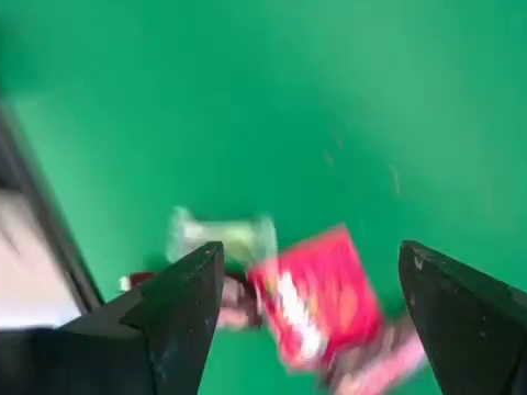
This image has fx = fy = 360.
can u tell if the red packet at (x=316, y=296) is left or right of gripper right
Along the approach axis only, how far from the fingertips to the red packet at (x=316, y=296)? Something like 0.105 meters.
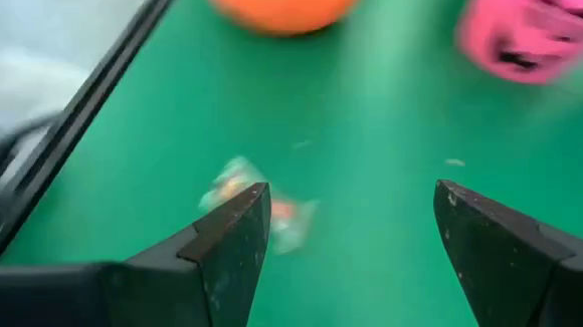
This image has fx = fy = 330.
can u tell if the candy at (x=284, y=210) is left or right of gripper left
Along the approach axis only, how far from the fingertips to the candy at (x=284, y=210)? Something like 0.099 meters.
